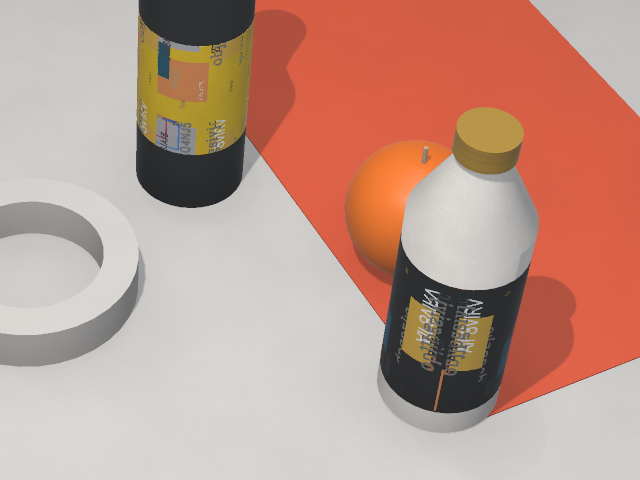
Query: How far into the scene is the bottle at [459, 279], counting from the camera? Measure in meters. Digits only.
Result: 0.81
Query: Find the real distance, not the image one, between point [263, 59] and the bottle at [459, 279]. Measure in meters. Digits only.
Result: 0.31
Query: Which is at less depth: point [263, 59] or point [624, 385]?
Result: point [624, 385]
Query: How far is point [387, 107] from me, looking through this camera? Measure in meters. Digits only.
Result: 1.05
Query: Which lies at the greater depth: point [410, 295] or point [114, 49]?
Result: point [114, 49]
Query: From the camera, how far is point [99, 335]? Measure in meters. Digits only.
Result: 0.90
